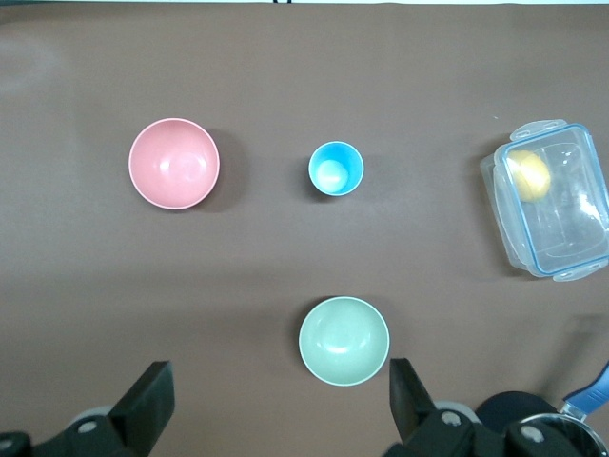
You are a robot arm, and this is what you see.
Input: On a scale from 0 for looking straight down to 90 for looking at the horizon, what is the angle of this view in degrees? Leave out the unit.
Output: 1
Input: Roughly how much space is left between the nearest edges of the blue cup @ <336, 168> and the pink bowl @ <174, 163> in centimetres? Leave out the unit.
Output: 14
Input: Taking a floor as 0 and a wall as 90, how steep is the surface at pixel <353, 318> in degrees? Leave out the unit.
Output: 14
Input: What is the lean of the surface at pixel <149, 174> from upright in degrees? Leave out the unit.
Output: 50
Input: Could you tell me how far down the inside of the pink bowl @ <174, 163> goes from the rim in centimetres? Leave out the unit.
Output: 3
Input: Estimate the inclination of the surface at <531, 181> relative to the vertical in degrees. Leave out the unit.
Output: 85
